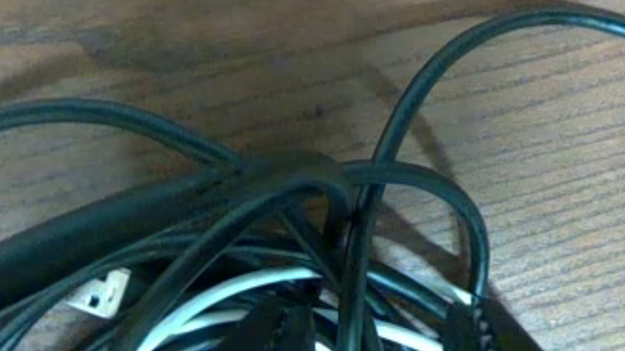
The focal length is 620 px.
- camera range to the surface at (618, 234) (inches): 6.1
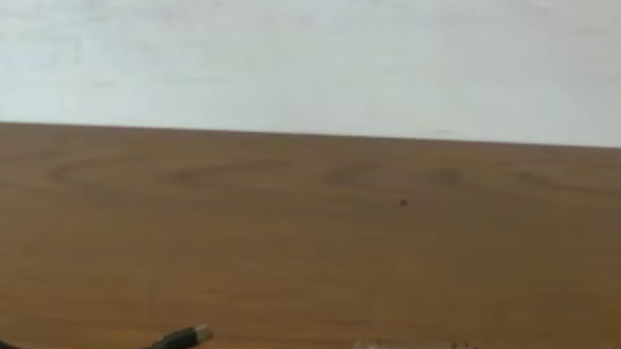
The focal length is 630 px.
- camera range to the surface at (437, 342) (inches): 13.8
